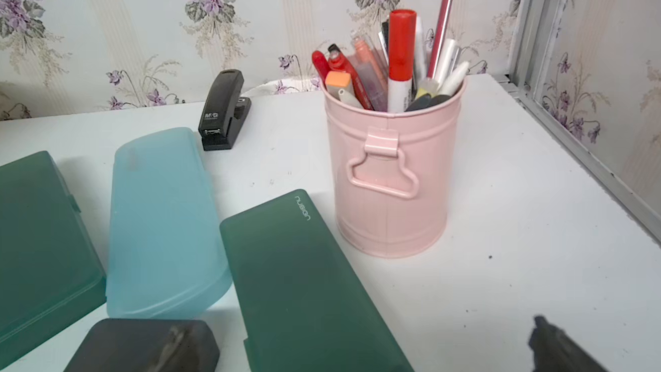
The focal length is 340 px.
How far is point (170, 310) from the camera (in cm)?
20.9
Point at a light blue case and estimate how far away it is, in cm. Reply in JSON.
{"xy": [170, 278], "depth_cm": 22.1}
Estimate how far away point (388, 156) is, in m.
0.20
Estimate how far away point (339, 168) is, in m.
0.23
